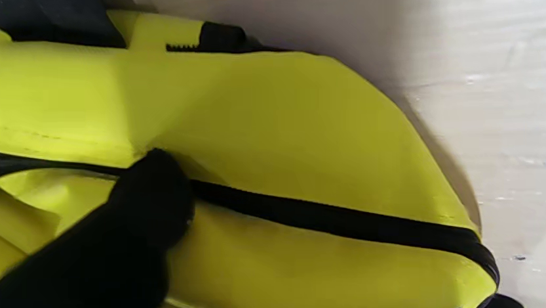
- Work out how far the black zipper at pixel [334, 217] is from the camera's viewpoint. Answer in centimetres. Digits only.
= 10.8
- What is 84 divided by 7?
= 12
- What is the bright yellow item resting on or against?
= It is against a pale, whitish surface.
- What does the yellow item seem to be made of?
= It seems to be made of a soft, flexible fabric.
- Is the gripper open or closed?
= It's not clear from this view.
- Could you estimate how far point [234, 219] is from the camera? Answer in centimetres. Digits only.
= 10.7
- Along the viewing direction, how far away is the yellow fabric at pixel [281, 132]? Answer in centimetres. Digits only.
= 10.7
